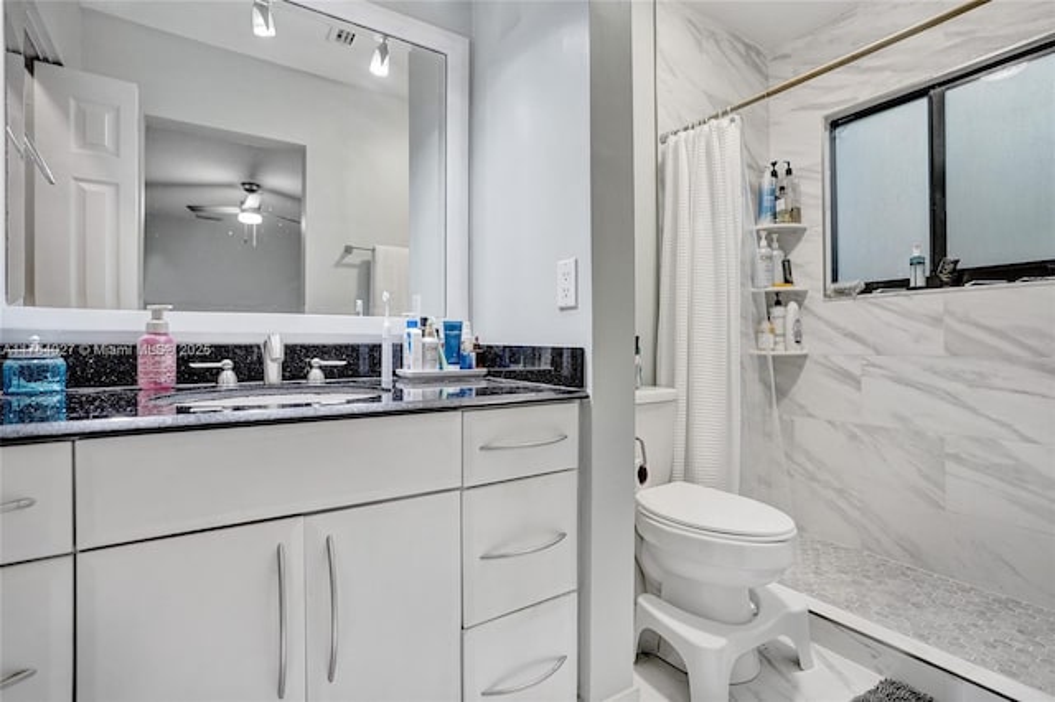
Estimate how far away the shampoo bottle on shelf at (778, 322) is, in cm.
251.2
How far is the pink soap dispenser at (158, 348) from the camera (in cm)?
127.4
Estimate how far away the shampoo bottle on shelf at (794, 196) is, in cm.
252.7
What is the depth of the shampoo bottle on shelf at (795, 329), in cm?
250.0
